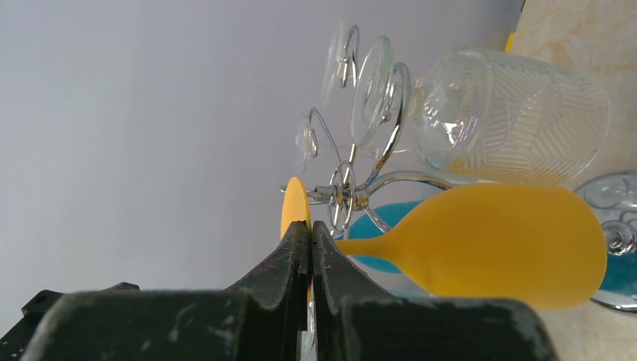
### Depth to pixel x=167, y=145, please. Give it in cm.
52.2 cm

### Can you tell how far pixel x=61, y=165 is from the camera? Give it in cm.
49.5 cm

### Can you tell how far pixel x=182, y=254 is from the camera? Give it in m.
0.573 m

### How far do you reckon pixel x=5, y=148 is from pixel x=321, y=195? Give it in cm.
52.1 cm

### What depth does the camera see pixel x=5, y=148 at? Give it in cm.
47.4 cm

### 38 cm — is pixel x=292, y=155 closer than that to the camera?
No

